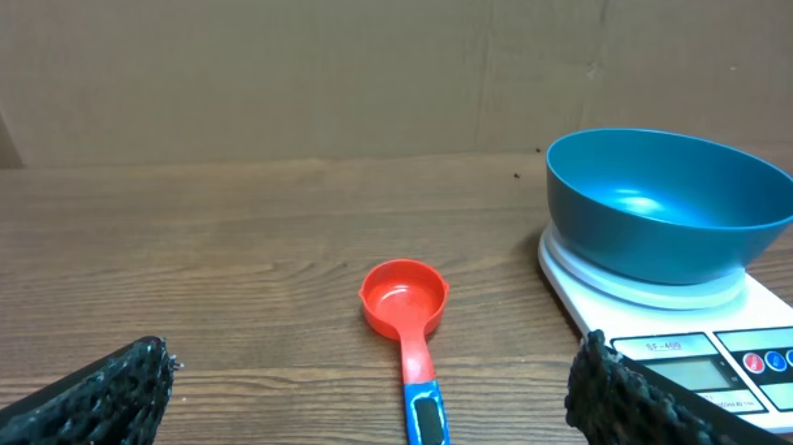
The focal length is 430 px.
[request] How far to go forward till I'm level with the blue bowl @ [672, 204]?
(1) 27.3 cm
(2) 46.7 cm
[reply] 1
[request] Project the fingertip-to-white scale @ [705, 332] vector onto the approach axis: how long is it?
(1) 7.2 cm
(2) 15.0 cm
[reply] 2
[request] How far is it, along the gripper's heading, from the fingertips to the scoop @ [404, 293]?
(1) 14.4 cm
(2) 10.1 cm
(3) 20.5 cm
(4) 7.1 cm
[reply] 3
[request] From the wrist camera, does the blue bowl @ [672, 204] show up left or right of the gripper?
(1) left
(2) right
[reply] 2
[request] Relative to the gripper, how far over to the left or right is the white scale @ [705, 332]?
(1) 22.4 cm to the right
(2) 22.4 cm to the left
[reply] 1
